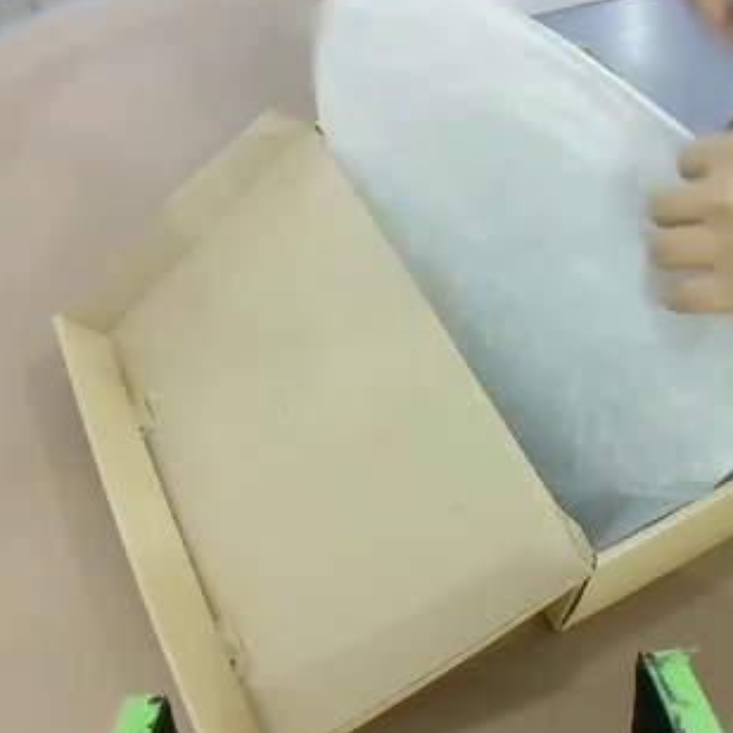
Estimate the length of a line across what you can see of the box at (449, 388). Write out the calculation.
Physical size ≈ 28.9 cm
Edge pixels: (343, 176), (569, 625)
Size in the image = √((569 − 343)² + (625 − 176)²) = 503 px
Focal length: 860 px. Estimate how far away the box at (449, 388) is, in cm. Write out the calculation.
Distance = focal length × physical size ÷ size in the image = 860 × 28.9 ÷ 503 = 49.4 cm
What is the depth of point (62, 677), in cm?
46.6
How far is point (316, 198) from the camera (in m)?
0.51
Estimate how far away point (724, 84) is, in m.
2.15
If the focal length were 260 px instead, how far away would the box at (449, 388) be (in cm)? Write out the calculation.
Distance = focal length × physical size ÷ size in the image = 260 × 28.9 ÷ 503 = 14.9 cm
